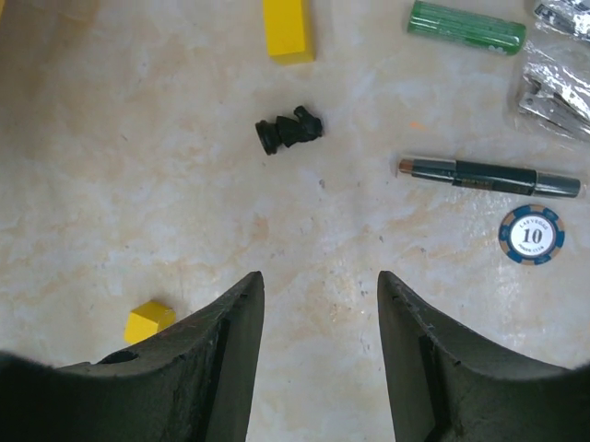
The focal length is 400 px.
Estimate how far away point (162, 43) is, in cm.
28.6
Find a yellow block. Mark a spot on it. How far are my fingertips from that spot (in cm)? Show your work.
Where the fingertips would meet: at (320, 278), depth ≈ 14.9 cm
Yellow block: at (283, 36), depth ≈ 24.6 cm
Forward = object depth − fingertip depth = 24.6 − 14.9 = 9.7 cm
Right of the fingertips ≈ -2.6 cm
Down from the fingertips ≈ -13.7 cm
Distance = √(forward² + right² + down²) = √(9.7² + (-2.6)² + (-13.7)²) = 17.0 cm
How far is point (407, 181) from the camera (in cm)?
27.0
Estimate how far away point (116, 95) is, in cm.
29.8
